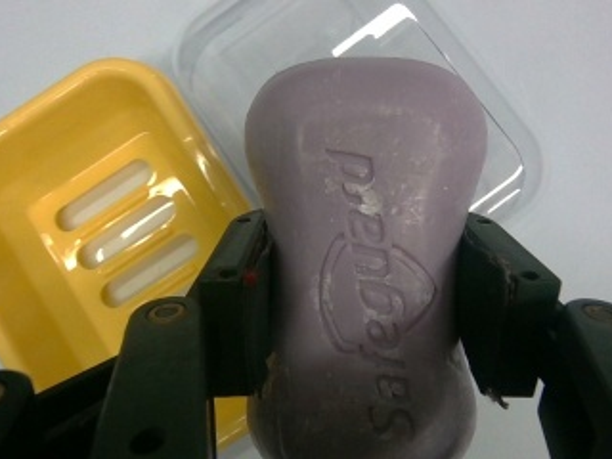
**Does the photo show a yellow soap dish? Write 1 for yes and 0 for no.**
1

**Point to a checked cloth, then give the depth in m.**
I can't tell, because I don't see any checked cloth.

